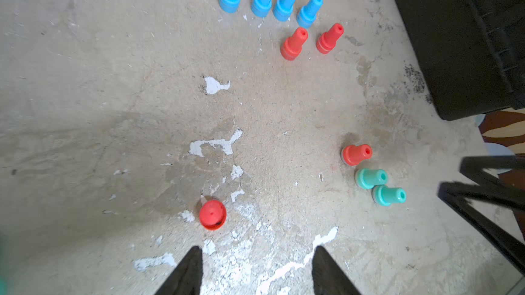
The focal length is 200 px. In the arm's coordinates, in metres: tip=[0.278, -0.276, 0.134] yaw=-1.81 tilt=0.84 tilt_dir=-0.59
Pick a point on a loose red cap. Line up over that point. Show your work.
Loose red cap: at (212, 214)
Spot straight below the gripper: (215, 234)
Error right in the picture: about -0.004 m
Error up in the picture: about 0.017 m
Picture right, in the arm's axes = (cos(yaw), sin(yaw)) = (cos(-1.81), sin(-1.81)) = (-0.237, -0.972)
Picture up, in the arm's axes = (-sin(yaw), cos(yaw)) = (0.972, -0.237)
Move = error right * picture right + error up * picture up = -0.004 * (-0.237, -0.972) + 0.017 * (0.972, -0.237) = (0.017, 0.000) m
Goal = tip + move = (0.278, -0.276) + (0.017, 0.000) = (0.295, -0.276) m
Length of the move = sqrt(0.017^2 + 0.000^2) = 0.017 m
Already lined up (within 0.02 m)? 0.017 < 0.02, so yes
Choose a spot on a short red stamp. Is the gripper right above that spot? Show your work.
Short red stamp: at (356, 154)
Spot straight below the gripper: (215, 234)
Error right in the picture: about 0.168 m
Error up in the picture: about 0.085 m
Picture right, in the arm's axes = (cos(yaw), sin(yaw)) = (cos(-1.81), sin(-1.81)) = (-0.237, -0.972)
Picture up, in the arm's axes = (-sin(yaw), cos(yaw)) = (0.972, -0.237)
Move = error right * picture right + error up * picture up = 0.168 * (-0.237, -0.972) + 0.085 * (0.972, -0.237) = (0.043, -0.183) m
Goal = tip + move = (0.278, -0.276) + (0.043, -0.183) = (0.321, -0.459) m
Length of the move = sqrt(0.043^2 + (-0.183)^2) = 0.188 m
Lined up (within 0.02 m)? 0.188 >= 0.02, so no
